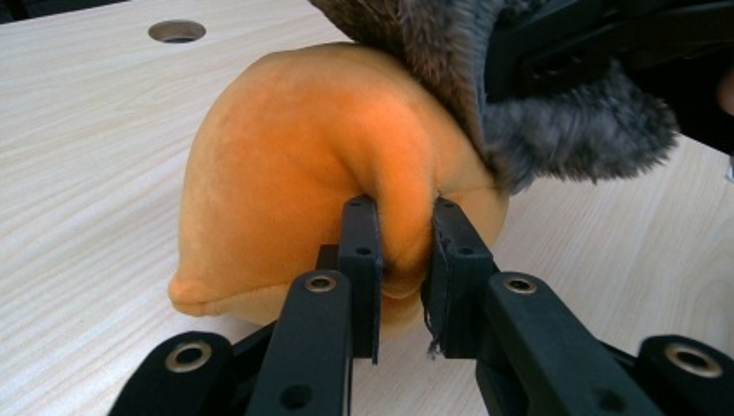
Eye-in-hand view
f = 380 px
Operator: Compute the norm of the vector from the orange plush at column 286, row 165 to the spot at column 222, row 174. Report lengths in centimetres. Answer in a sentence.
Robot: The spot at column 222, row 174 lies at a distance from the orange plush at column 286, row 165 of about 2.7 cm.
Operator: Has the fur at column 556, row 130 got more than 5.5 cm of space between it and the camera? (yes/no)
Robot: yes
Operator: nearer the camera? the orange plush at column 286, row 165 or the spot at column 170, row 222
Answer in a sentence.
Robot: Checking the orange plush at column 286, row 165 against the spot at column 170, row 222, the one with less depth is the orange plush at column 286, row 165.
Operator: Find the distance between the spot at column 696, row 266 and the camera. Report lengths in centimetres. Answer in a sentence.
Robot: From the lens, the spot at column 696, row 266 is about 23.6 cm away.
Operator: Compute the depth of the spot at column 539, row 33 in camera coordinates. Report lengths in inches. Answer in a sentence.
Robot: The depth of the spot at column 539, row 33 is 4.0 in.
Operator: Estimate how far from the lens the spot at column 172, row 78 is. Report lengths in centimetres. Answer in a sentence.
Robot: The spot at column 172, row 78 appears at a camera distance of 29.9 cm.
